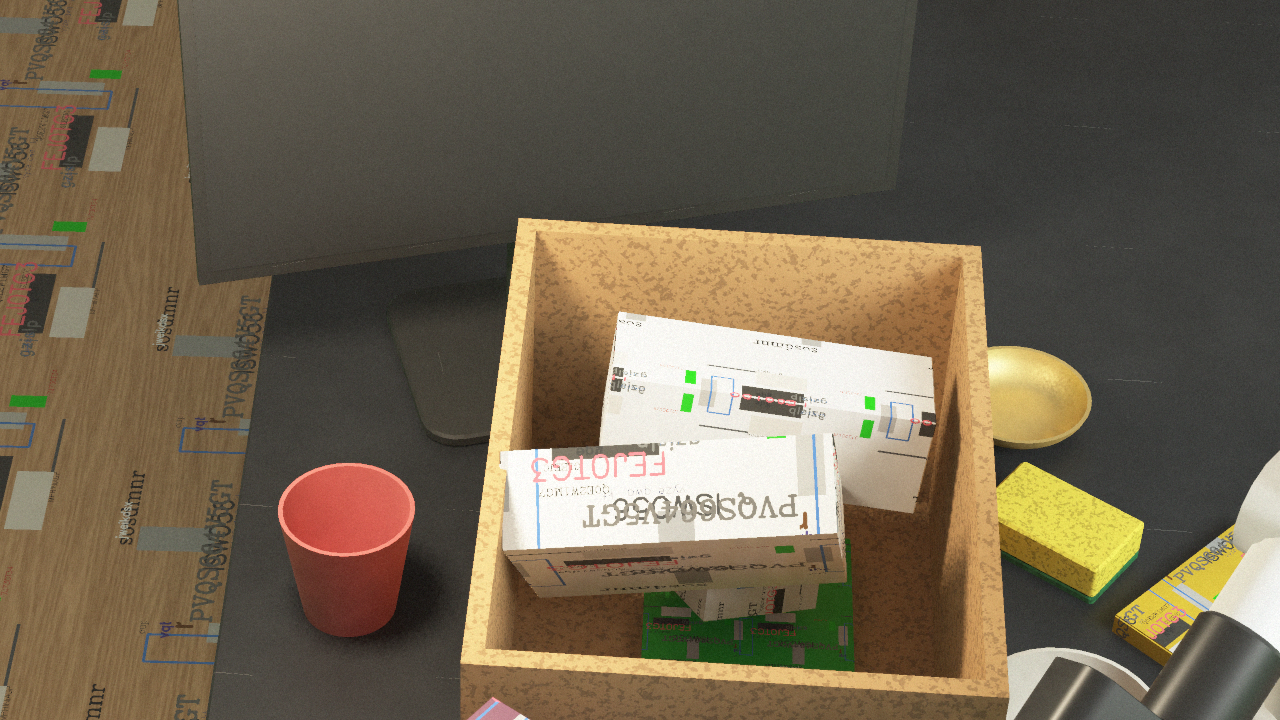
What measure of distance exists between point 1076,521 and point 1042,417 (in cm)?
14.1

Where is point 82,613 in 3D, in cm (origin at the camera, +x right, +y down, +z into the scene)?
(-54.4, 24.7, 289.0)

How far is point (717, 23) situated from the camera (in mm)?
2004

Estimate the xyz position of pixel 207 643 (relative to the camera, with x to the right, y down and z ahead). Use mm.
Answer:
(-418, 274, 2865)

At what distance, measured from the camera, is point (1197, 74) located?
8.097 feet

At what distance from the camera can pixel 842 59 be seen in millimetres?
2053

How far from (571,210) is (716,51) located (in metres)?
0.155

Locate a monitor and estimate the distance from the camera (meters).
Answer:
[515,137], 2.019 meters

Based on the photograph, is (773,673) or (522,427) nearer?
(773,673)

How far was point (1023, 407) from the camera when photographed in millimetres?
2129

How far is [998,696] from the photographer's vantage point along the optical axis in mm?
1614

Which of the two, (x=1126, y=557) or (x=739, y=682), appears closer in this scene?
(x=739, y=682)

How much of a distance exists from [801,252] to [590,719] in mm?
405

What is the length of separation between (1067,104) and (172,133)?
1399 millimetres

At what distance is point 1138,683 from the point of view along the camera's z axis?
73.28 inches

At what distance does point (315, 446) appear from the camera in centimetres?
207.4

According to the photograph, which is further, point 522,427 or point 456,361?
point 456,361

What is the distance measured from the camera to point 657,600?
1948 millimetres
